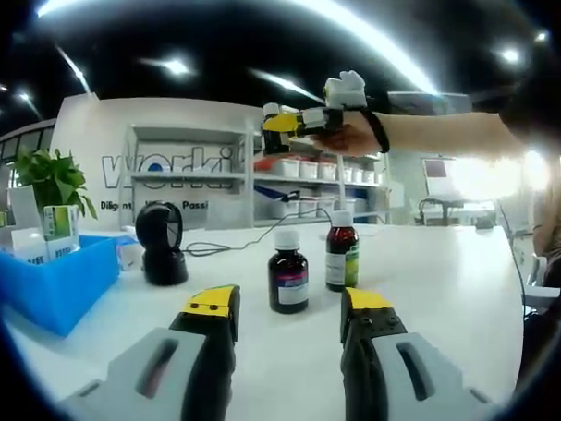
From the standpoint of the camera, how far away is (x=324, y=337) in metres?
0.152

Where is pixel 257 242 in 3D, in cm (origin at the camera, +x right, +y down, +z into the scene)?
(-7.8, 10.7, 65.1)

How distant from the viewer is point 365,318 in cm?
7.6

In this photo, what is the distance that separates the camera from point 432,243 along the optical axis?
45.7cm

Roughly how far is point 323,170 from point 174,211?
170.7 cm

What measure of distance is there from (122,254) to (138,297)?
0.462 feet

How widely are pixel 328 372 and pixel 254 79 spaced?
2643 mm

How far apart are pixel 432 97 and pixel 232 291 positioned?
131.3 centimetres

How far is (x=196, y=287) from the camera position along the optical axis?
26.7 cm

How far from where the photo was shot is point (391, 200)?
2.490m

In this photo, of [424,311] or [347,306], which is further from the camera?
[424,311]

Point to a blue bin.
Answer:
(61,286)

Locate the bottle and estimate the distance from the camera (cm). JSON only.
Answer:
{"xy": [273, 138], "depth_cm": 30.8}

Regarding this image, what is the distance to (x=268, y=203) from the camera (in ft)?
5.681

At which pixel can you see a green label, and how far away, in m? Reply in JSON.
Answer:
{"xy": [342, 254], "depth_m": 0.248}

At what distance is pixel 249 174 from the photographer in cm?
147.4

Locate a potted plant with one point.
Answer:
(52, 180)

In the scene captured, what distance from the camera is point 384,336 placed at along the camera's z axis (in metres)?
0.060

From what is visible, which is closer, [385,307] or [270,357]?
[385,307]

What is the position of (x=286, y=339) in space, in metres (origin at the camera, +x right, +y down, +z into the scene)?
(0.005, 0.120, 0.154)

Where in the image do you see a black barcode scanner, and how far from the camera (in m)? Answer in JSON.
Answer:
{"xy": [161, 242], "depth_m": 0.260}

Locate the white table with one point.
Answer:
(445,286)

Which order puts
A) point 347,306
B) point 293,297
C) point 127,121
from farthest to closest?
1. point 127,121
2. point 293,297
3. point 347,306
